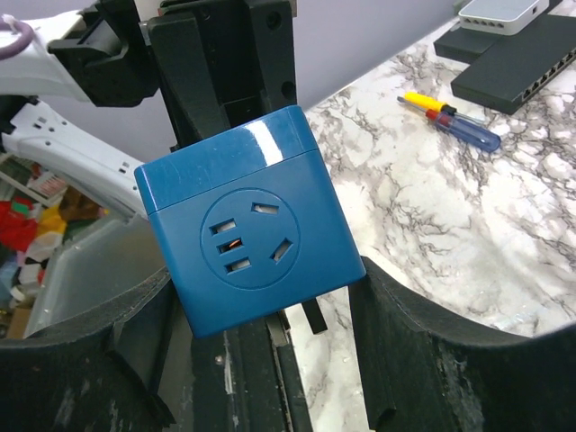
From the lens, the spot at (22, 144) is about 16.1 inches away.
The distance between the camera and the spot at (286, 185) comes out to 4.2 inches.
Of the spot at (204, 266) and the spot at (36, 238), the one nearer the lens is the spot at (204, 266).
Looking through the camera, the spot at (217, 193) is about 4.2 inches away.
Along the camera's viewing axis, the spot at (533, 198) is 15.3 inches out.
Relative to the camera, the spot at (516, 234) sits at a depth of 14.8 inches.
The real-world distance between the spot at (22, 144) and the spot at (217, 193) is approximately 16.8 inches.
